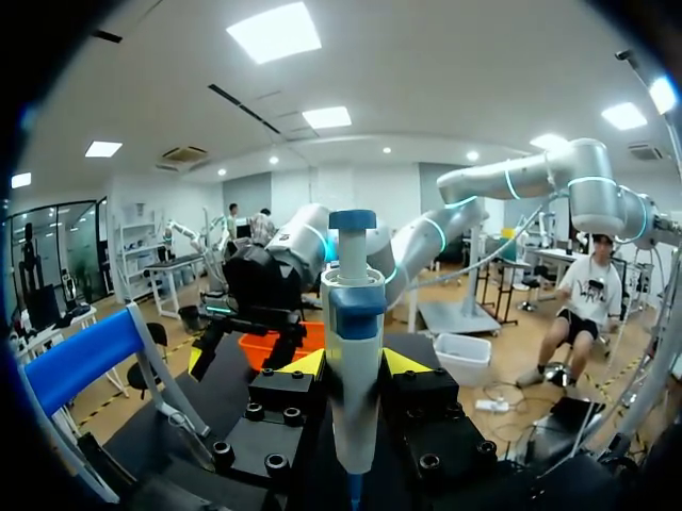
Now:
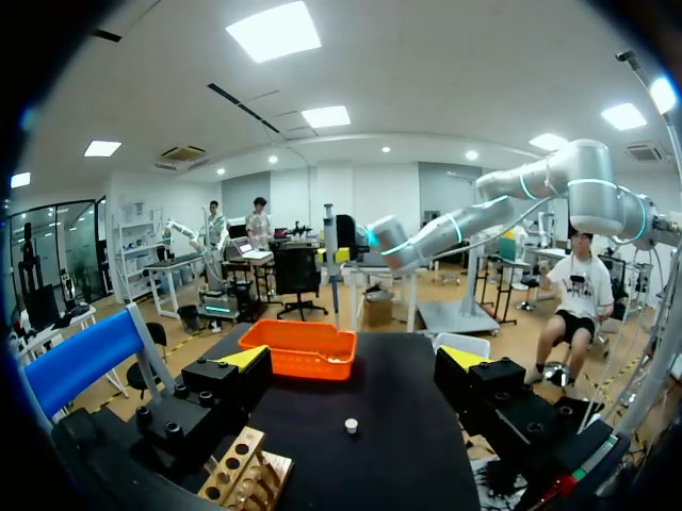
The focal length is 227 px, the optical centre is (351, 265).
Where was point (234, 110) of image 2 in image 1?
[236, 111]
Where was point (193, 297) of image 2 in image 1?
[194, 297]
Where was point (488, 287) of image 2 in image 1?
[489, 288]
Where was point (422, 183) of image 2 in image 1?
[423, 184]
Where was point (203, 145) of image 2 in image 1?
[204, 146]
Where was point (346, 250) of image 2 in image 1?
moved
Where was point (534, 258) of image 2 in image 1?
[535, 258]
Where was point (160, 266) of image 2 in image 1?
[161, 267]
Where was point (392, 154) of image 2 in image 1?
[393, 155]
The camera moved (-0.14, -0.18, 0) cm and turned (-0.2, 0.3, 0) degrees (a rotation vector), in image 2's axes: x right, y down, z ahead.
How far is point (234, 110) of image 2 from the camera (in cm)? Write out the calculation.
In image 1: (236, 111)
Lens distortion: too large to triangulate
Depth by eye ≈ 201.2 cm
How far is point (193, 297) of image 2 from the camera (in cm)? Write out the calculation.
In image 1: (194, 297)
Lens distortion: too large to triangulate
Depth by eye ≈ 319.3 cm
